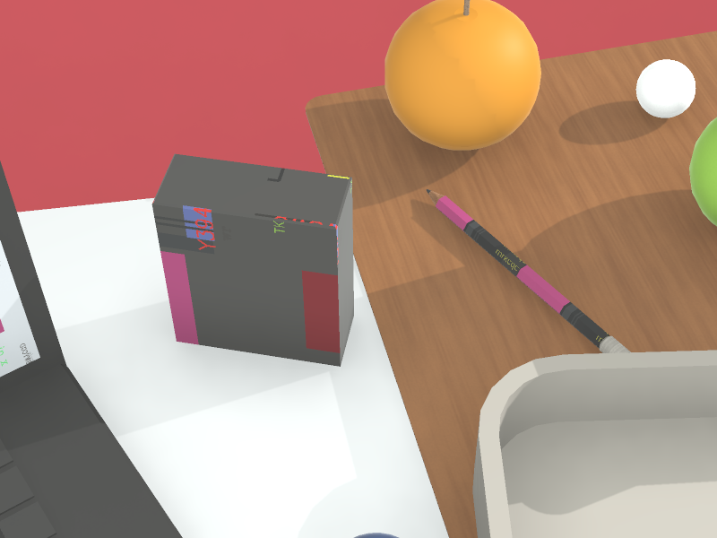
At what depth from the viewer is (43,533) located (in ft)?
1.486

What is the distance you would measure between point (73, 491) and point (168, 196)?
115 mm

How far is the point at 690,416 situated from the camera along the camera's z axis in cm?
49.6

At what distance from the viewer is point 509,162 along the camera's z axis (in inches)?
23.73

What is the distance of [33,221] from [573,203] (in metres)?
0.250

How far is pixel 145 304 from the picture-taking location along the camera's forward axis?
54.4cm

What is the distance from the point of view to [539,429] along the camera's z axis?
1.617 feet

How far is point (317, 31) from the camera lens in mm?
946

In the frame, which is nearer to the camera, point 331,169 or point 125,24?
point 331,169

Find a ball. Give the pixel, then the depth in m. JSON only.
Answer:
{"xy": [665, 89], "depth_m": 0.604}

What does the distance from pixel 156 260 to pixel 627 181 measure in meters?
0.223

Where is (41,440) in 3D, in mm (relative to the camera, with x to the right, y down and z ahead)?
(-122, 66, 482)

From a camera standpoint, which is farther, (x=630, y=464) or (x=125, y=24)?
(x=125, y=24)

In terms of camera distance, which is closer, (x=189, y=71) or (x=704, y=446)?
(x=704, y=446)

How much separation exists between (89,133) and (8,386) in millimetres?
516

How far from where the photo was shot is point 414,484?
481 millimetres

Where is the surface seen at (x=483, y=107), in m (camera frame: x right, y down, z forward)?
(0.056, -0.073, 0.565)

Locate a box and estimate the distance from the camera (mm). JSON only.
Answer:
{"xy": [257, 257], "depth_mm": 480}

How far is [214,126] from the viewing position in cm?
99.9
